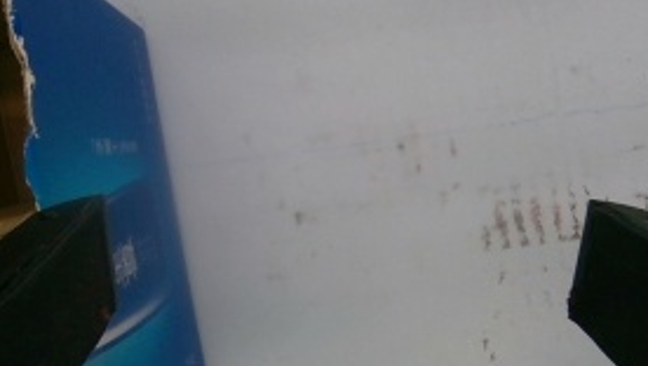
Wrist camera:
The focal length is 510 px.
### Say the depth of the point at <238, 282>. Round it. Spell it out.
thirty-two centimetres

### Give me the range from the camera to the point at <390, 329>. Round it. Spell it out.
thirty-three centimetres

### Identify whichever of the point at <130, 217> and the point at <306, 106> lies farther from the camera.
the point at <306, 106>

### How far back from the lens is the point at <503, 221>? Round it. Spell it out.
thirty-two centimetres

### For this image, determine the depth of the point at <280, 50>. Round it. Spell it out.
thirty-one centimetres

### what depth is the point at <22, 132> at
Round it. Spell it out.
thirty centimetres

